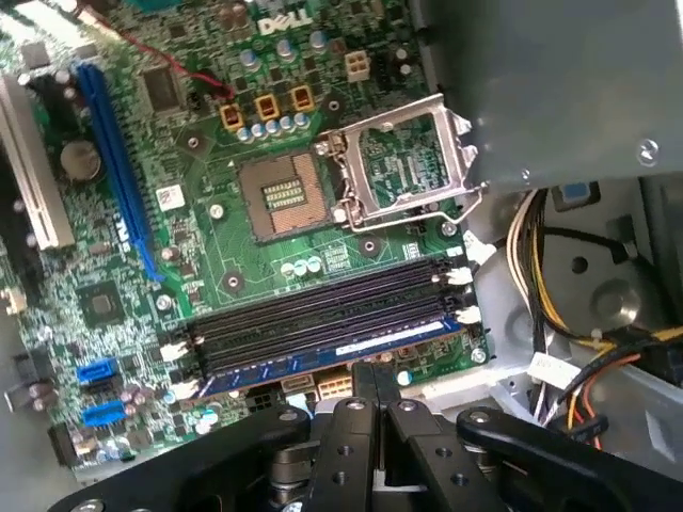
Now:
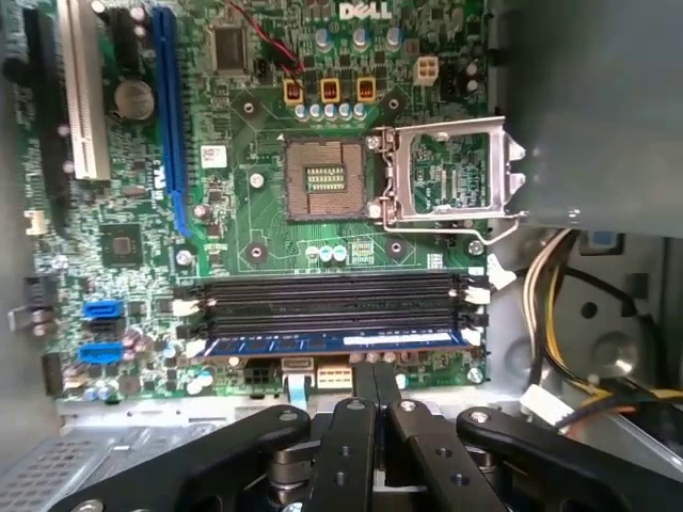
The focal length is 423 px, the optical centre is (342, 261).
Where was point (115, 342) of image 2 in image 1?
[116, 400]
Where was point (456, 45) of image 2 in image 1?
[382, 33]
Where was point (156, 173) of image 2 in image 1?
[118, 226]
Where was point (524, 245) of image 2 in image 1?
[500, 215]
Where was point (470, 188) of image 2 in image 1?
[429, 170]
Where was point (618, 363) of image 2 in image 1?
[622, 311]
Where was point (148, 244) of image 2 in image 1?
[127, 297]
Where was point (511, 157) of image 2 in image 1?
[459, 131]
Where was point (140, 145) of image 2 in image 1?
[97, 203]
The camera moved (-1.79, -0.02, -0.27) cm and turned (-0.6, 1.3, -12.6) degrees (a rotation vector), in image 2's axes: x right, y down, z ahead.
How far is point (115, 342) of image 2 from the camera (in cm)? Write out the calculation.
In image 1: (116, 400)
Lens distortion: small
Without the rotation = (116, 400) rotated by (0.6, -1.3, 12.6) degrees = (79, 343)
Parallax in x = 79 - 115 = -36 px
Pixels from centre = 79 - 342 = -263 px
Depth = (focal length * move right - pixels from centre * move ahead) / parallax = (423 * (-1.79) - (-263) * (-0.27)) / (-36) = (-757.17 - 71.01) / (-36) = -828.18 / (-36) = 23.0 cm
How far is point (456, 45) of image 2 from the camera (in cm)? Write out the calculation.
In image 1: (382, 33)
Lens distortion: small
Without the rotation = (382, 33) rotated by (0.6, -1.3, 12.6) degrees = (422, 41)
Parallax in x = 422 - 456 = -34 px
Pixels from centre = 422 - 342 = 80 px
Depth = (focal length * move right - pixels from centre * move ahead) / parallax = (423 * (-1.79) - 80 * (-0.27)) / (-34) = (-757.17 - (-21.6)) / (-34) = -735.57 / (-34) = 21.6 cm
